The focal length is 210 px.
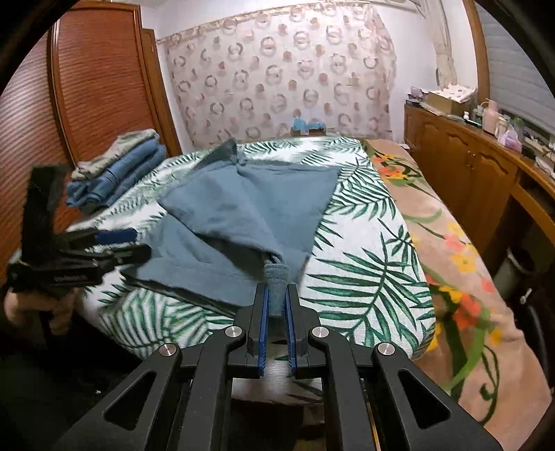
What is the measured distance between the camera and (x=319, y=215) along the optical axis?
20.8 centimetres

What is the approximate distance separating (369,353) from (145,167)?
1.788ft

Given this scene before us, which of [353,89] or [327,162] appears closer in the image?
[327,162]

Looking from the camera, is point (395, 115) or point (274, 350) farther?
point (395, 115)

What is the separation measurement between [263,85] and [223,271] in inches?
81.46

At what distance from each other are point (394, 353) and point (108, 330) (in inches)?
7.74

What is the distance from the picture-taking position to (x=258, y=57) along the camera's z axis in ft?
4.811

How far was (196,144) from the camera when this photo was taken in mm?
2109

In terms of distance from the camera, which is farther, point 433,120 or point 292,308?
point 433,120

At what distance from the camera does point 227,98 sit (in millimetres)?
1761

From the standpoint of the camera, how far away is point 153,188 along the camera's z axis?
1.227ft

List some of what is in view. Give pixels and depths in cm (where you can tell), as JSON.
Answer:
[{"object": "pants", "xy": [250, 204]}, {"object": "slatted wardrobe", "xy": [90, 79]}, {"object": "bed", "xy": [375, 278], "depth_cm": 13.9}, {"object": "patterned curtain", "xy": [278, 76], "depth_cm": 157.9}, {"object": "wooden cabinet", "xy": [468, 173]}]

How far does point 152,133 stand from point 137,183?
0.135 m

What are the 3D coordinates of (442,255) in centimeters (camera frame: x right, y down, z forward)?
(42.5, 4.3, 43.9)

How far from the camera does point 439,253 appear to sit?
0.446 m

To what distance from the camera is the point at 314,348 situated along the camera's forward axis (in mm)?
73

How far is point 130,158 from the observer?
0.380 m

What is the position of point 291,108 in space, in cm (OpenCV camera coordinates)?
(14.9, -120.8, 177.1)
